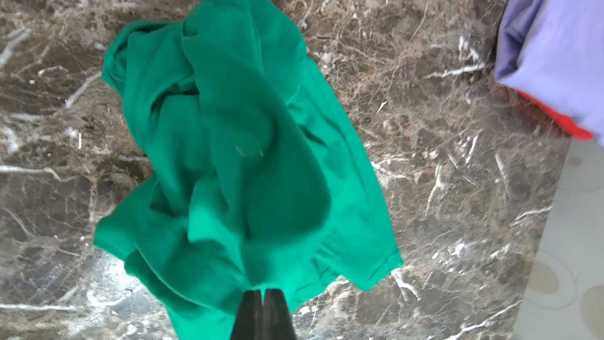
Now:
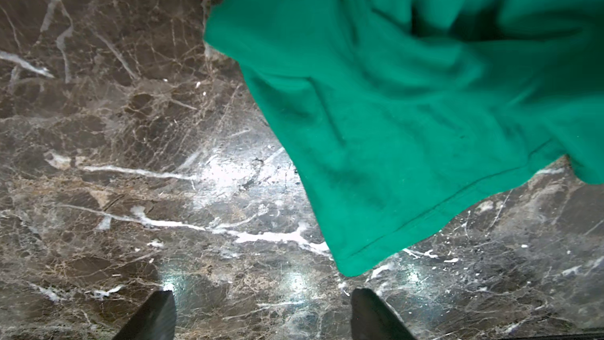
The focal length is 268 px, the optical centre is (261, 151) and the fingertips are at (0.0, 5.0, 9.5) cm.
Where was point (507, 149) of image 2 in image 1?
[304, 272]
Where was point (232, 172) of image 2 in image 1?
[106, 300]
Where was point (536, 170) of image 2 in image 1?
[328, 283]
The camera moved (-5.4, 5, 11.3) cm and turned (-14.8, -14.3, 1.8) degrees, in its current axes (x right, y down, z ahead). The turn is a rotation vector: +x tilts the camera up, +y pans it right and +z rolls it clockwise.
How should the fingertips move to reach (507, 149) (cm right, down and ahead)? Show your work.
Match in image 1: (304, 272)
Lens distortion: small
Corrected for the turn = (304, 272) rotated by (14.8, 14.3, -1.8) degrees = (374, 199)
Parallax in x = 374 - 507 = -133 px
Pixels from centre = 374 - 261 = 113 px
Depth = (focal length * move right - pixels from centre * move ahead) / parallax = (268 * (-5.4) - 113 * 11.3) / (-133) = (-1447.2 - 1276.9) / (-133) = -2724.1 / (-133) = 20.5 cm
Right of the camera = (x - centre x) * depth / focal length = (507 - 261) * 20.5 / 268 = 18.8 cm
Down from the camera = (y - centre y) * depth / focal length = (149 - 151) * 20.5 / 268 = -0.2 cm
From the fingertips = (right, down, depth) - fingertips = (18.8, -0.2, 20.5) - (0.0, 5.0, 9.5) = (18.8, -5.2, 11.0) cm
Between the fingers? no
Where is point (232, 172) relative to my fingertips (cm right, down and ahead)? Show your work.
Match in image 1: (106, 300)
Lens distortion: small, but non-square pixels can throw off triangulation
Estimated depth ≈ 20.2 cm
Right of the camera = (x - centre x) * depth / focal length = (232 - 261) * 20.2 / 268 = -2.2 cm
Down from the camera = (y - centre y) * depth / focal length = (172 - 151) * 20.2 / 268 = 1.6 cm
From the fingertips = (right, down, depth) - fingertips = (-2.2, 1.6, 20.2) - (0.0, 5.0, 9.5) = (-2.2, -3.4, 10.7) cm
Between the fingers? no
